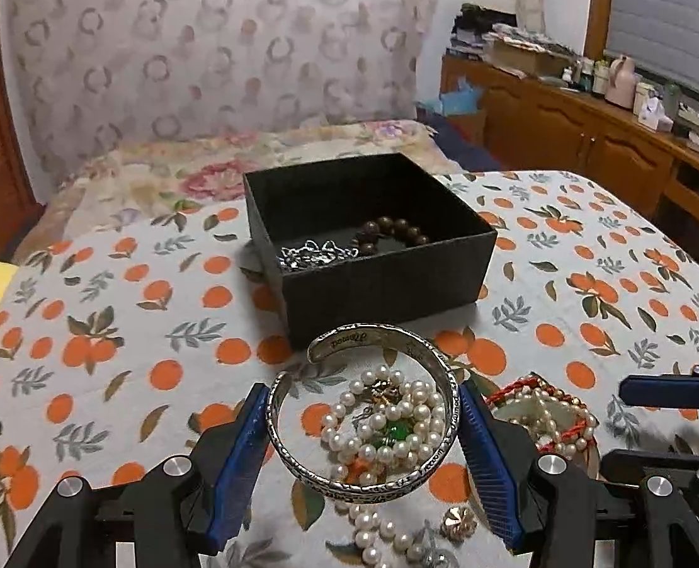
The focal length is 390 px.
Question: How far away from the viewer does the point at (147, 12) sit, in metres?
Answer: Roughly 1.349 m.

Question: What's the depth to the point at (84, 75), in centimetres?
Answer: Roughly 139.5 cm.

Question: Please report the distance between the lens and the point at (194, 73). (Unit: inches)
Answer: Roughly 64.7 in.

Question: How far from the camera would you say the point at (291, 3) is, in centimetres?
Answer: Roughly 157.9 cm.

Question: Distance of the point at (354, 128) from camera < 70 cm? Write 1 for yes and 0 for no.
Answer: 0

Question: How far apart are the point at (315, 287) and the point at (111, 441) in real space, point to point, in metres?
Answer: Roughly 0.136 m.

